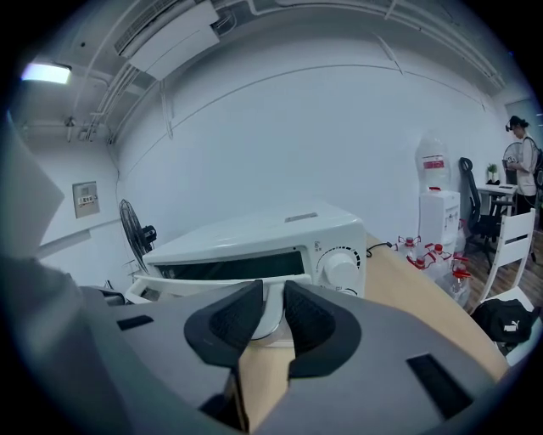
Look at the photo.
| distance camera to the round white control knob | 13.3 cm |
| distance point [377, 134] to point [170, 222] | 236.2 cm |
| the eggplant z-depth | not found |
